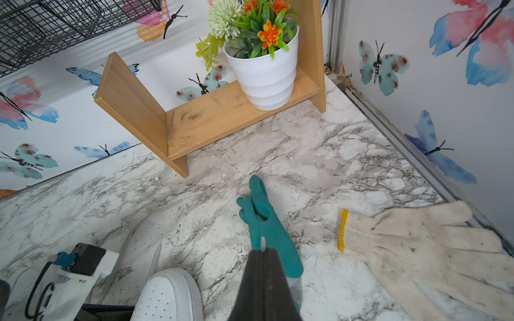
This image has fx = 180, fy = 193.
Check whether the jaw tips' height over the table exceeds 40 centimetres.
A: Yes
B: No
B
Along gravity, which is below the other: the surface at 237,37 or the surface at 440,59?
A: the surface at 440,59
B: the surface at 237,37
A
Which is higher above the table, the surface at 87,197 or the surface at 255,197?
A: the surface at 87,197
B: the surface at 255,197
B
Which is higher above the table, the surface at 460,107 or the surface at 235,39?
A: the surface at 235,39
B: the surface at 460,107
A
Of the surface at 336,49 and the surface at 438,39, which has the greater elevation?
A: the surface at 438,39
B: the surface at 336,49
A
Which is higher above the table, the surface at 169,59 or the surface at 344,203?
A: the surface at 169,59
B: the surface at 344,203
A
